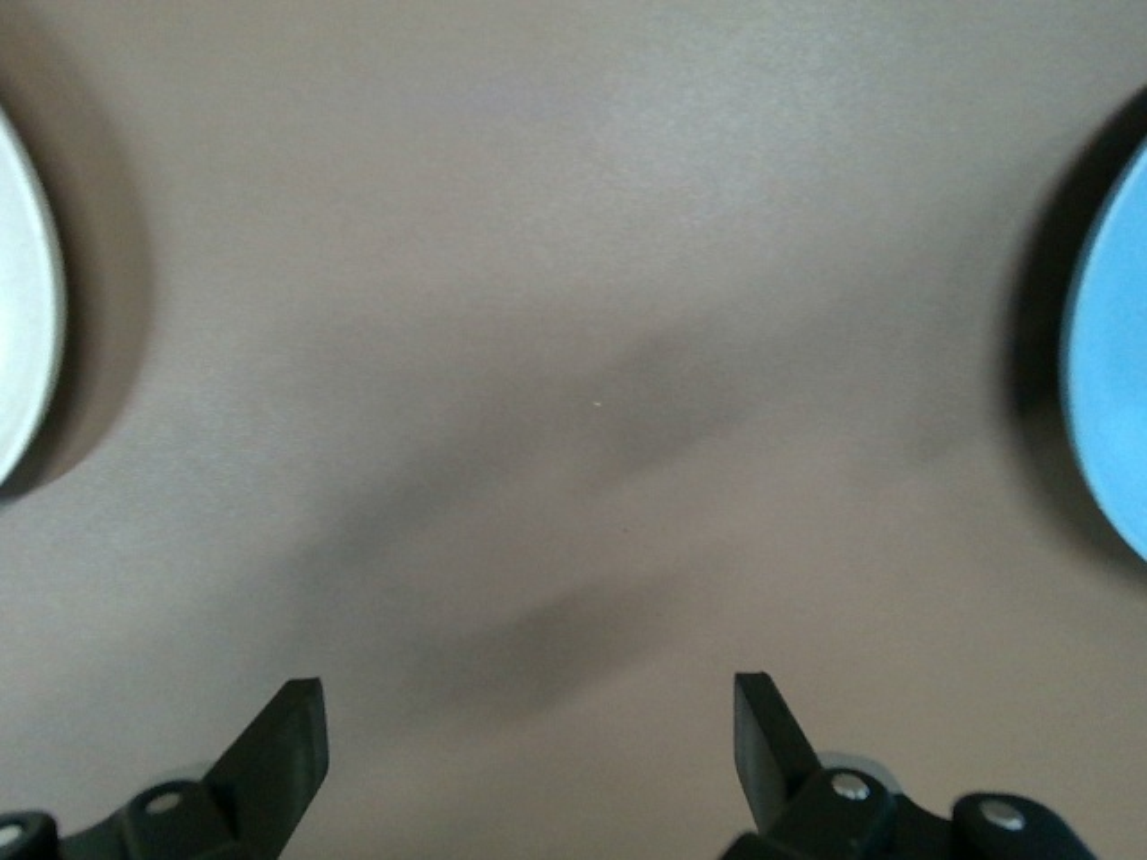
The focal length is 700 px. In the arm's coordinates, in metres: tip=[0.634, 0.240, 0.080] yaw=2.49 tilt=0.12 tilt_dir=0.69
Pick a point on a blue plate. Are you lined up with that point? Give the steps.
Blue plate: pixel (1104, 321)
Where the gripper would land: (551, 547)
Error right in the picture ≈ 0.174 m
Error up in the picture ≈ 0.079 m
Picture right, in the arm's axes = (cos(yaw), sin(yaw)) = (cos(2.49), sin(2.49)) = (-0.795, 0.606)
Picture up, in the arm's axes = (-sin(yaw), cos(yaw)) = (-0.606, -0.795)
Move = error right * picture right + error up * picture up = 0.174 * (-0.795, 0.606) + 0.079 * (-0.606, -0.795) = (-0.186, 0.043) m
Target = tip + move = (0.634, 0.240) + (-0.186, 0.043) = (0.448, 0.283) m
Distance to move = sqrt((-0.186)^2 + 0.043^2) = 0.191 m
Lined up (within 0.02 m)? 0.191 >= 0.02, so no
